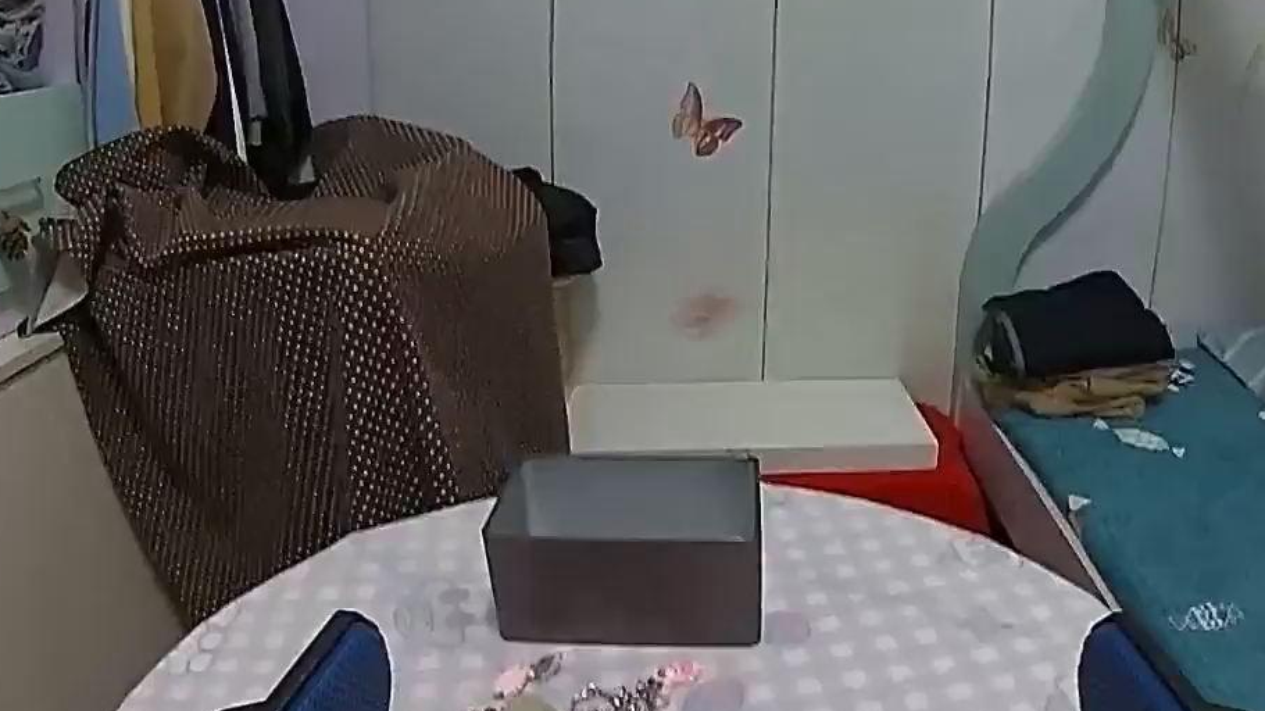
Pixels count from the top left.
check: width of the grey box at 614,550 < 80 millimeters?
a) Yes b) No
b)
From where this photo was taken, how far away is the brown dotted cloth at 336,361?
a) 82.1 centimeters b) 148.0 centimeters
a)
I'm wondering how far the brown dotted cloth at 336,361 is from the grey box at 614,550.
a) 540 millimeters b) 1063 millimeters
a)
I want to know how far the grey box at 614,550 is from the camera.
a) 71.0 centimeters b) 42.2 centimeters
b)
